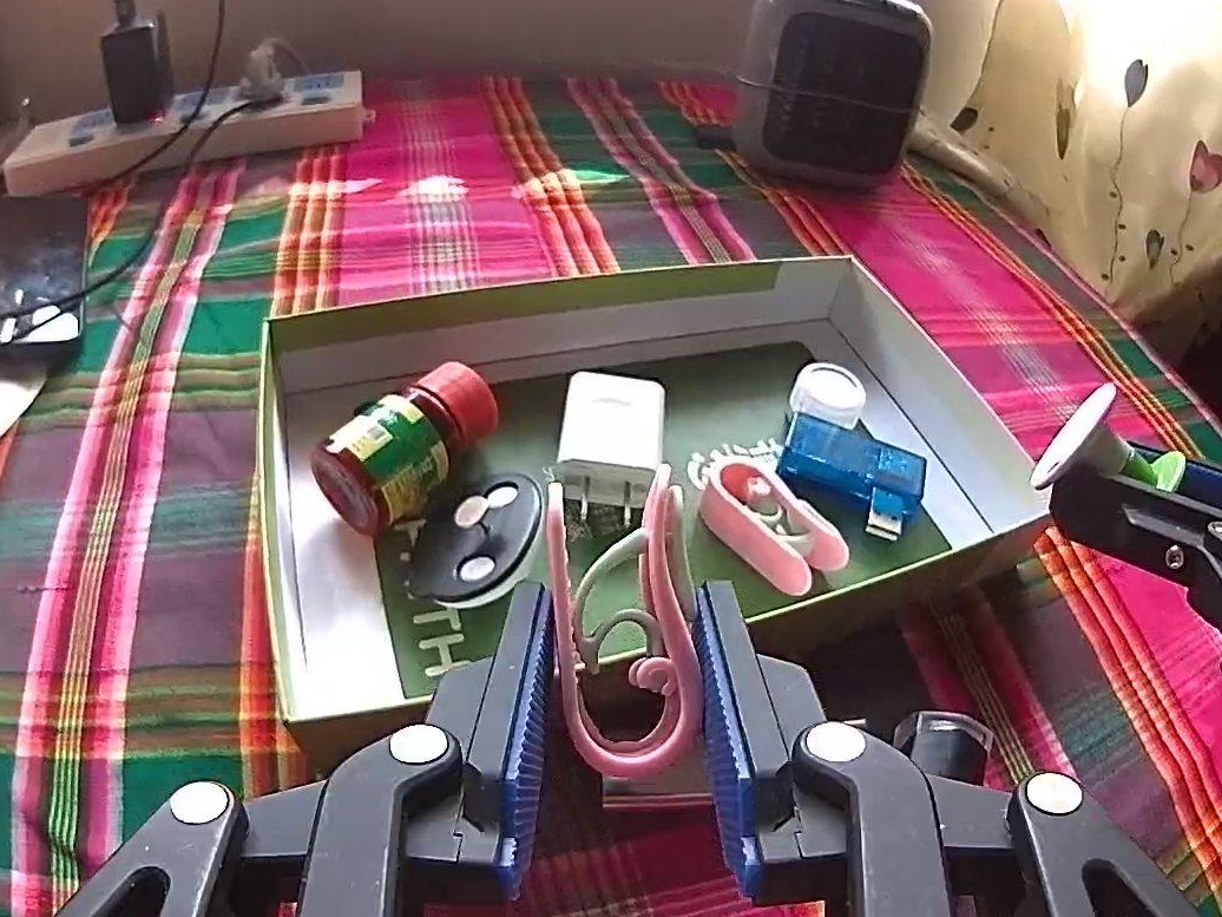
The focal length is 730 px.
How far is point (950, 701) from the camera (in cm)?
19.5
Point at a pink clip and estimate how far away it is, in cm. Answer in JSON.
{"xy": [751, 511], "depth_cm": 21.5}
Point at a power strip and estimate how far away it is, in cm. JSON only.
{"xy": [84, 149], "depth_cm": 34.4}
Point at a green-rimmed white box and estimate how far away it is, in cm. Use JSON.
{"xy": [726, 335], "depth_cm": 30.5}
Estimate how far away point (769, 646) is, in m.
0.185
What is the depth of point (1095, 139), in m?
0.506
